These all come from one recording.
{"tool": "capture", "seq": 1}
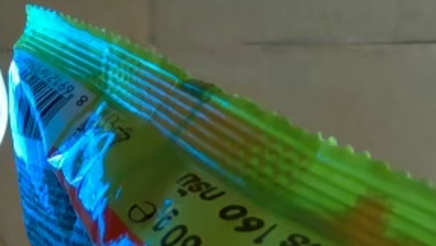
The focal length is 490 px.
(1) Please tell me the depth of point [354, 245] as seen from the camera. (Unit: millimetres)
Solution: 72 mm
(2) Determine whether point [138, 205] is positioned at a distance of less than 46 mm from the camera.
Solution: no
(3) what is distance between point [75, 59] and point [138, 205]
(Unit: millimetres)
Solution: 49 mm
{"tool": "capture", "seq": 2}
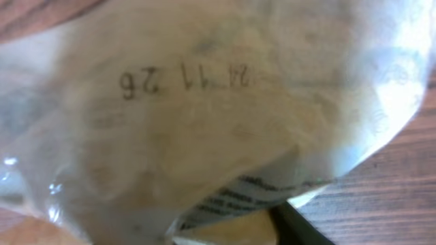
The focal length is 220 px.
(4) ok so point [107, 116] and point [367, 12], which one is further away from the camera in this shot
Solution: point [107, 116]
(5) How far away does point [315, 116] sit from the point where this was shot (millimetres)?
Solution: 82 mm
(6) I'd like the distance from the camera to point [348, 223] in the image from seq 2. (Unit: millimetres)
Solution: 107 mm
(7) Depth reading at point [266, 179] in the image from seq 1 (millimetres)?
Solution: 83 mm
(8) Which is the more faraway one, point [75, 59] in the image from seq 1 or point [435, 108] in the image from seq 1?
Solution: point [435, 108] in the image from seq 1
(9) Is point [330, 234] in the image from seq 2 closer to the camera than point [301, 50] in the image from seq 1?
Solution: yes
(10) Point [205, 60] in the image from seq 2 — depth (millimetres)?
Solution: 78 mm
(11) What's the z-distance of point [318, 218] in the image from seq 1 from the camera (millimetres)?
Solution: 76 mm
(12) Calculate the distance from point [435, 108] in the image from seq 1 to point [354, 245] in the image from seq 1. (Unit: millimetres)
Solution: 185 mm
